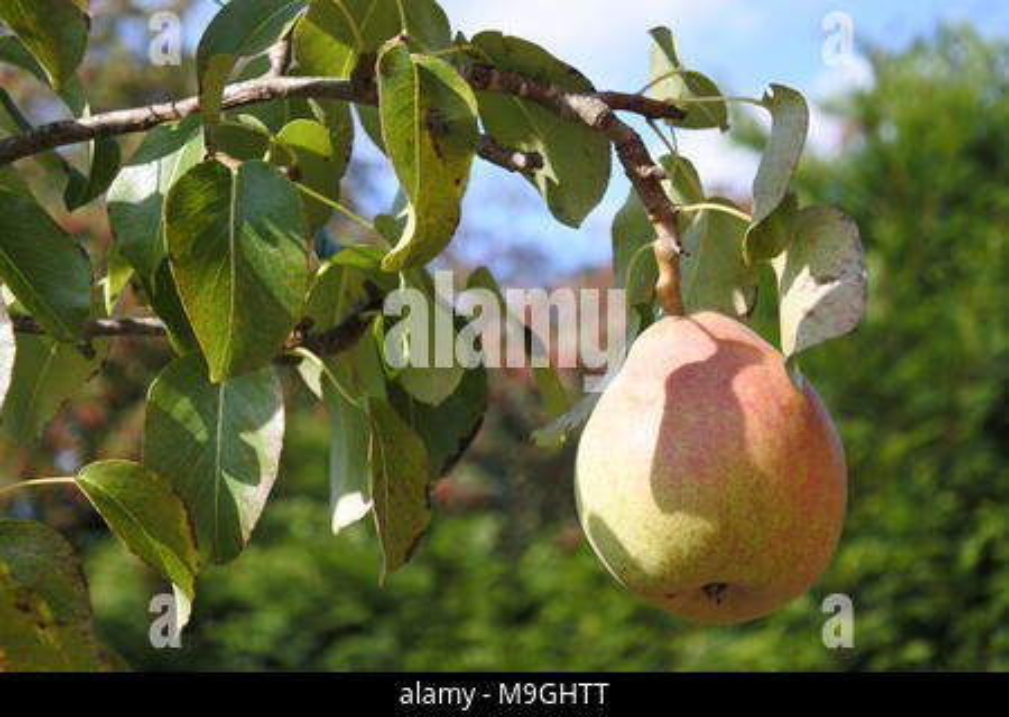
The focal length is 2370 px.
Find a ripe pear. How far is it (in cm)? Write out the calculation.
Location: (711, 473)
Opposite edges: (678, 319), (741, 621)
Apparent size = √((741 − 678)² + (621 − 319)²) = 309 px
Real size ≈ 8.8 cm
Distance from the camera = focal length × real size ÷ apparent size = 2370 × 8.8 ÷ 309 = 67.5 cm
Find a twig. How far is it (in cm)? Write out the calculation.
Location: (155, 328)
Opposite edges: (12, 323), (362, 328)
Apparent size = √((362 − 12)² + (328 − 323)²) = 350 px
Real size ≈ 11.7 cm
Distance from the camera = focal length × real size ÷ apparent size = 2370 × 11.7 ÷ 350 = 79.2 cm
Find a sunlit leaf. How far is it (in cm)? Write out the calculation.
Location: (427, 149)
Opposite edges: (422, 57), (429, 261)
Apparent size = √((429 − 422)² + (261 − 57)²) = 204 px
Real size ≈ 5.6 cm
Distance from the camera = focal length × real size ÷ apparent size = 2370 × 5.6 ÷ 204 = 65.1 cm
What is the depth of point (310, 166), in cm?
76.5
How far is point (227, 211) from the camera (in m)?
0.678
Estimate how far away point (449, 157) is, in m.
0.655
